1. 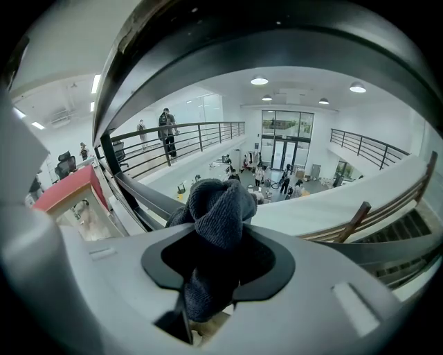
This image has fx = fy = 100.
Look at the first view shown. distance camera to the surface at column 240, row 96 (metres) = 4.95
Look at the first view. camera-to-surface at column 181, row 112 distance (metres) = 4.89
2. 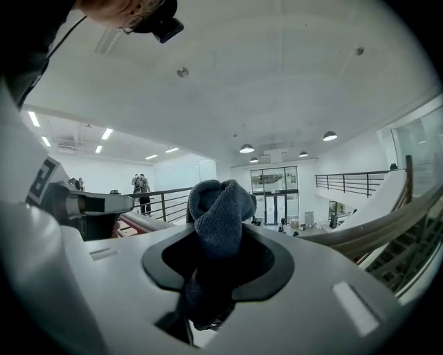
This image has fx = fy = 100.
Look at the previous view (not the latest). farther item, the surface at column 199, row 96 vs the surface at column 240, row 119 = surface at column 240, row 119
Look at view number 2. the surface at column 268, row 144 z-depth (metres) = 5.89
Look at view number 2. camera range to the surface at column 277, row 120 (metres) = 3.58
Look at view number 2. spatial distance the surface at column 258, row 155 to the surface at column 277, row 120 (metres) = 2.83
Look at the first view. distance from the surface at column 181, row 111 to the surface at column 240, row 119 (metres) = 3.58
